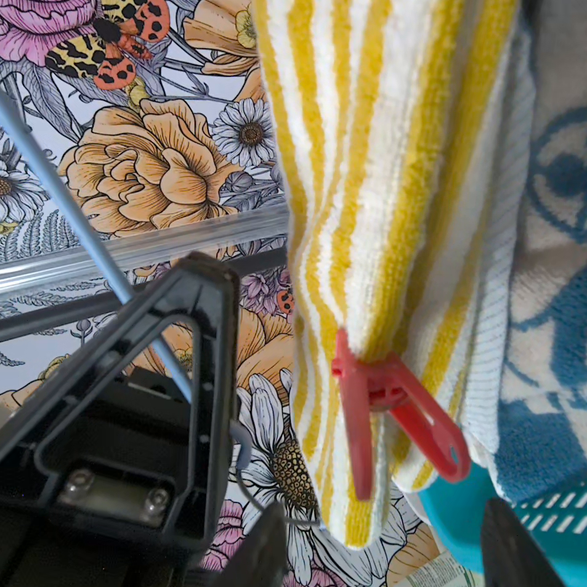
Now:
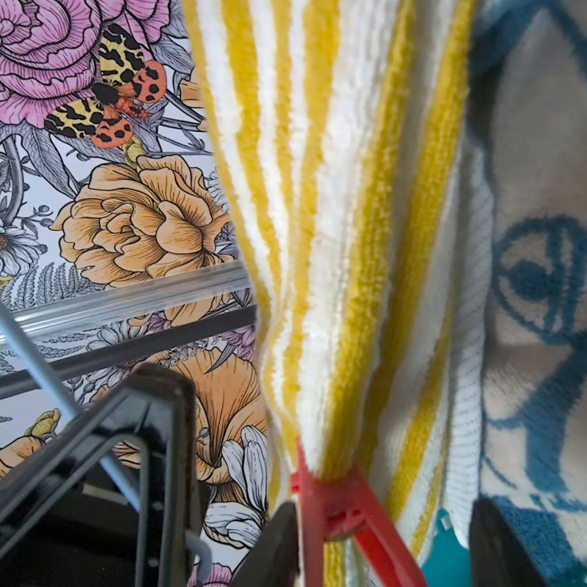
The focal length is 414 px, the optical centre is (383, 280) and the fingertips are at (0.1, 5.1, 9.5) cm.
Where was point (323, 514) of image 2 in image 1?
[366, 388]
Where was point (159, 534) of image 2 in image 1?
[209, 412]
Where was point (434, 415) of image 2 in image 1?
[464, 315]
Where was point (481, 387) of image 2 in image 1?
[509, 290]
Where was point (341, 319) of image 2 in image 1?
[397, 187]
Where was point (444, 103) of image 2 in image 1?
out of view
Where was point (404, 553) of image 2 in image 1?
[443, 418]
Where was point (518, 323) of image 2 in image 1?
[549, 224]
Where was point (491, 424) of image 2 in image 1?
[516, 327]
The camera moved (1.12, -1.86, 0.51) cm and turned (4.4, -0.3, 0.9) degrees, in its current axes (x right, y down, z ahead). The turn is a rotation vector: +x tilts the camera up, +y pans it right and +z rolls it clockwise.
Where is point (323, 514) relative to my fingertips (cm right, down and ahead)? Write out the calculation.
In image 1: (366, 388)
Lens distortion: small, but non-square pixels can throw off triangulation
Depth: about 9.3 cm
Right of the camera: about -1.3 cm
Down from the camera: about 4.9 cm
Offset = (right, down, depth) - fingertips = (-1.3, 4.9, 9.3) - (0.1, 5.1, 9.5) = (-1.4, -0.2, -0.2) cm
Would closing now pinch that exact spot? yes
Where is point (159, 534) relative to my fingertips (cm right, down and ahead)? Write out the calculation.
In image 1: (209, 412)
Lens distortion: small, but non-square pixels can throw off triangulation
Depth: about 11.5 cm
Right of the camera: about -6.2 cm
Down from the camera: about 6.5 cm
Offset = (right, down, depth) - fingertips = (-6.2, 6.5, 11.5) - (0.1, 5.1, 9.5) = (-6.3, 1.4, 2.0) cm
Would closing now pinch that exact spot? no
